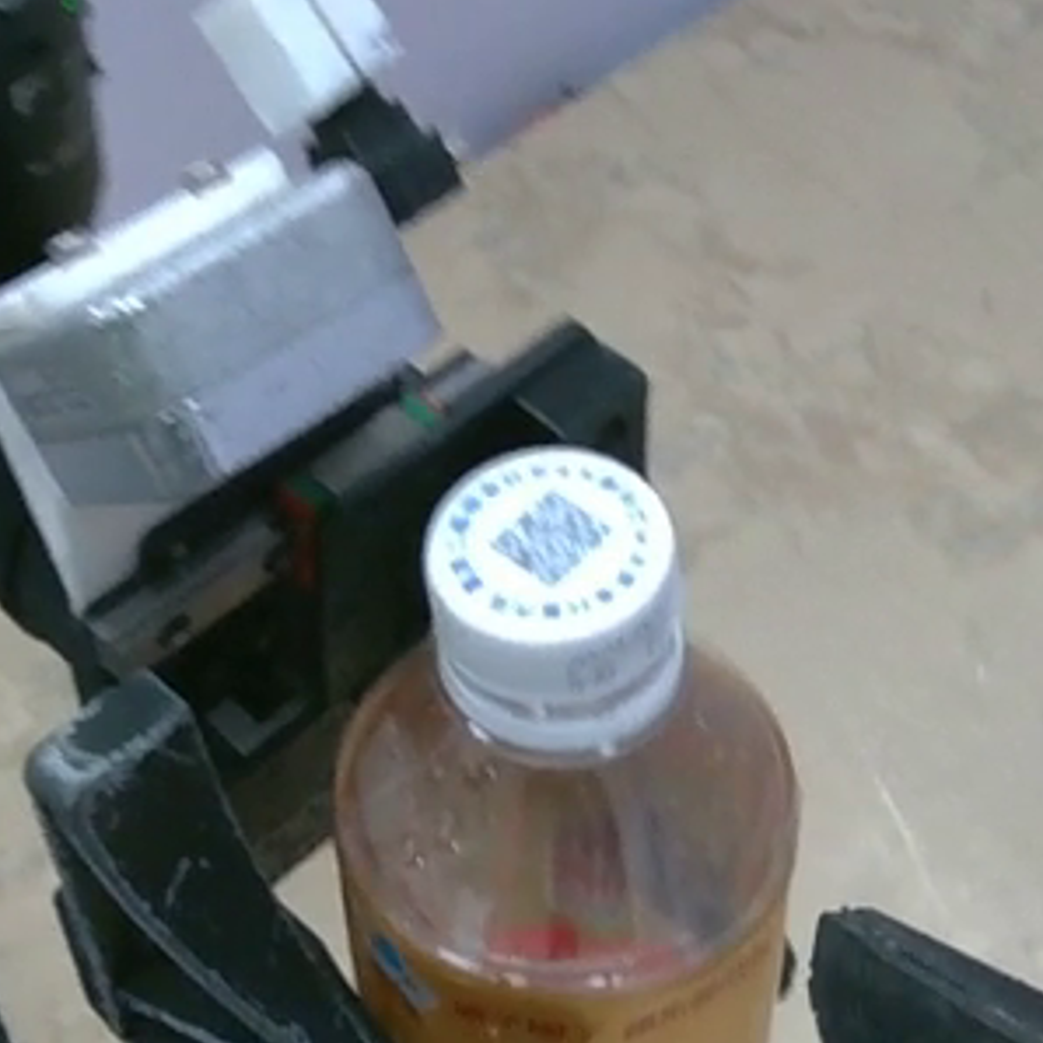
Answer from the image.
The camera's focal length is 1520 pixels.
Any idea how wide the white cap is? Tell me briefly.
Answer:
The white cap is roughly 0.029 m across.
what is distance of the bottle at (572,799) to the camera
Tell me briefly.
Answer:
The range from the camera to the bottle at (572,799) is 0.191 m.
